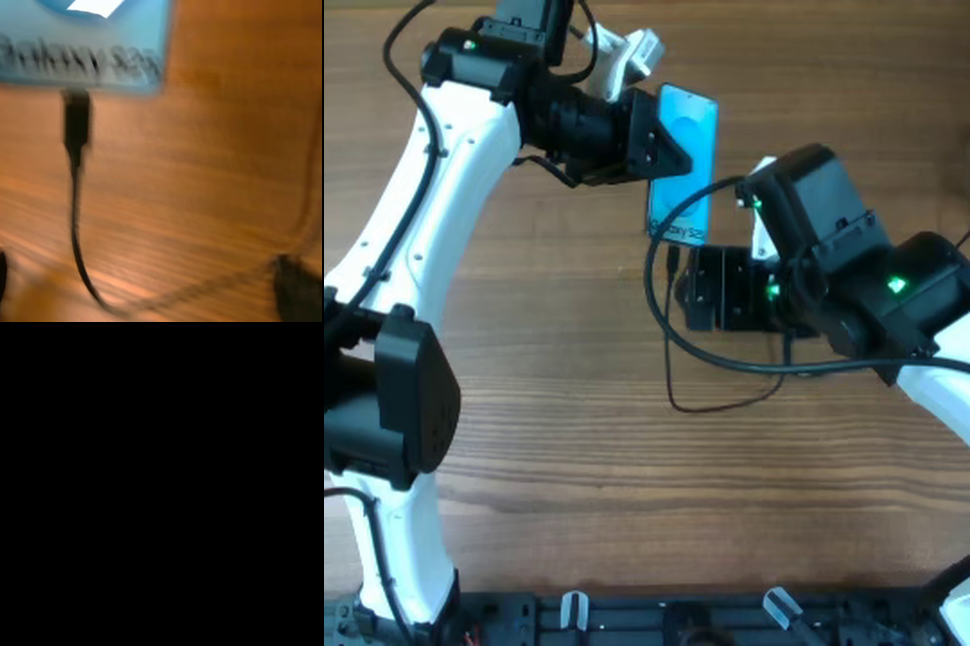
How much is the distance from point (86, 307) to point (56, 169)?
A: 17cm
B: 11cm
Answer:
A
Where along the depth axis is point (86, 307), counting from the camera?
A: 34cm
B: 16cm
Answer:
A
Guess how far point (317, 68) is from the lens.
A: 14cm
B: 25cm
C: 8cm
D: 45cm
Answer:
B
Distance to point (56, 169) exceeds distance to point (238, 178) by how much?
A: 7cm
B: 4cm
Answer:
A
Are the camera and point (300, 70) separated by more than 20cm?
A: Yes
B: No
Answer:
A
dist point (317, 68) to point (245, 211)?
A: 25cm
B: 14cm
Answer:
B
